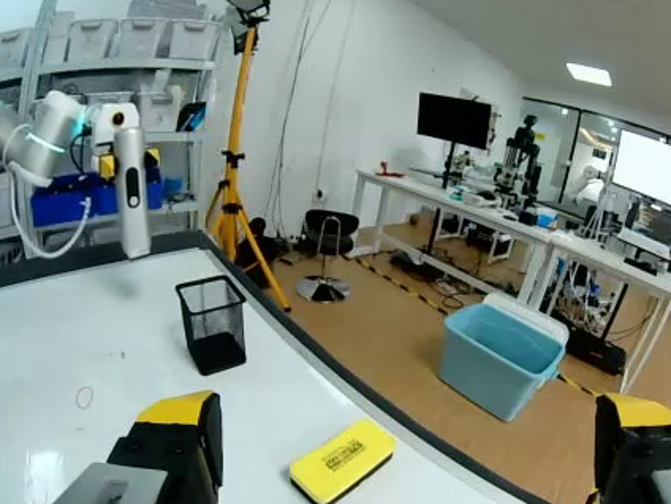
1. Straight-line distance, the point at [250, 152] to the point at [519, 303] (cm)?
221.6 cm
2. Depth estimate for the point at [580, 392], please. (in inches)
53.1 in
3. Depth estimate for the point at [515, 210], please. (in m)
1.927 m
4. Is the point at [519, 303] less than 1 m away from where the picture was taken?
no
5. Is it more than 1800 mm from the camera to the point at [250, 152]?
yes
